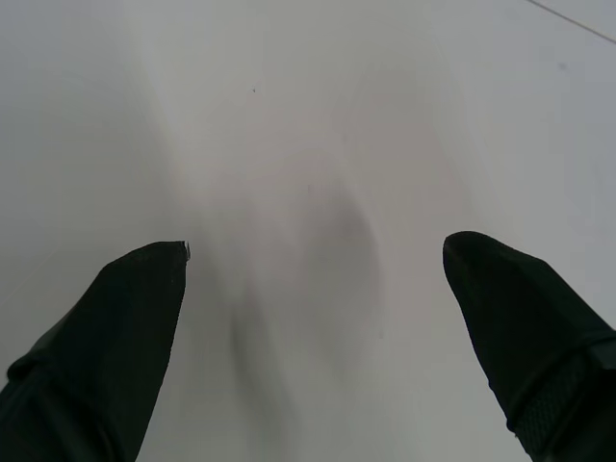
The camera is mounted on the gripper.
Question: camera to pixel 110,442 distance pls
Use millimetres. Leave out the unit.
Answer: 62

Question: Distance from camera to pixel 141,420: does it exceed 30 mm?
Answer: yes

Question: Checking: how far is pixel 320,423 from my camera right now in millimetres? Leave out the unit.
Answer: 112

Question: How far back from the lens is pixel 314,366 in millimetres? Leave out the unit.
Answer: 119

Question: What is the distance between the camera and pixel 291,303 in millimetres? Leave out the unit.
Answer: 124

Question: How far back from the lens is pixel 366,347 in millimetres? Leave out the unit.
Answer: 123

